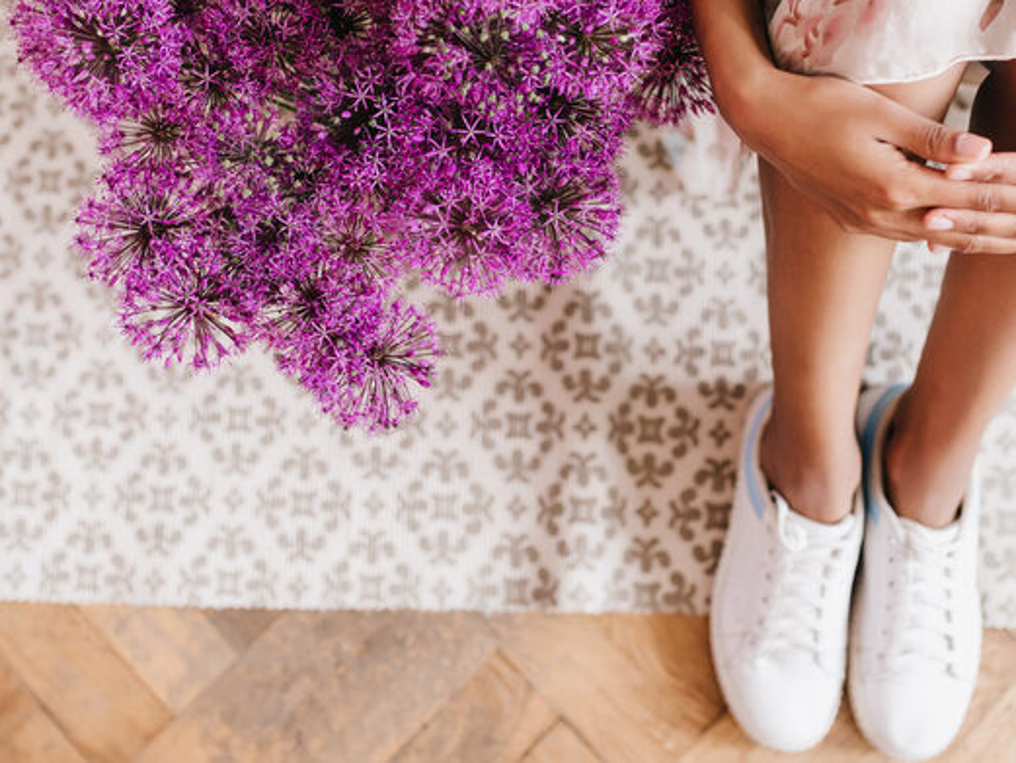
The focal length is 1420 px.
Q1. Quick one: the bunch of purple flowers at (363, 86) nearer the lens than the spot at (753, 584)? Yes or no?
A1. yes

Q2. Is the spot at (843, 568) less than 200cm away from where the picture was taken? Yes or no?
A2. yes

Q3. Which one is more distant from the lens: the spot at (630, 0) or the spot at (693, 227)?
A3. the spot at (693, 227)

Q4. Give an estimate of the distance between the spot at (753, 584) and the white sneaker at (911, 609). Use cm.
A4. 12cm

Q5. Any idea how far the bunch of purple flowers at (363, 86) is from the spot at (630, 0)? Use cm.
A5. 15cm

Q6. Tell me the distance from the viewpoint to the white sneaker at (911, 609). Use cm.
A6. 107cm

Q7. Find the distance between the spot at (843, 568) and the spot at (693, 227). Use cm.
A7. 30cm

